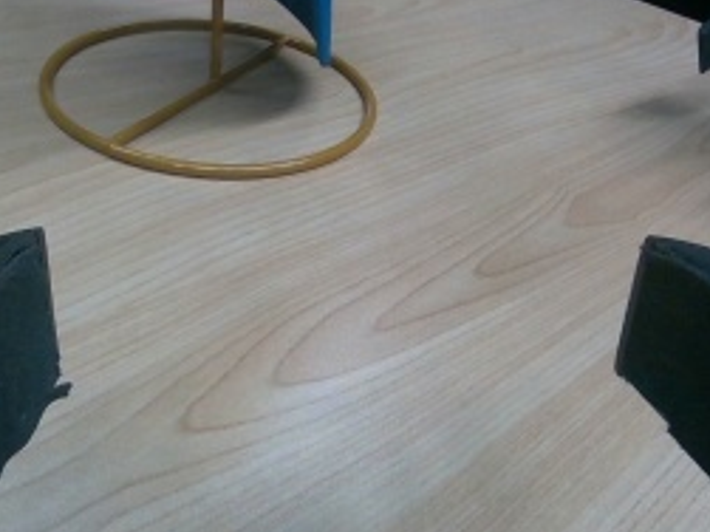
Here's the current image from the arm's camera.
Q1. distance from the surface at column 171, row 106 to the surface at column 521, row 321?
A1. 17.4 centimeters

Q2. Estimate the real-world distance between the surface at column 247, row 9 and the surface at column 18, row 403.
A2. 36.0 centimeters

Q3. Could you figure out which of the surface at column 18, row 403 and the surface at column 233, row 301 is farther away?
A3. the surface at column 233, row 301

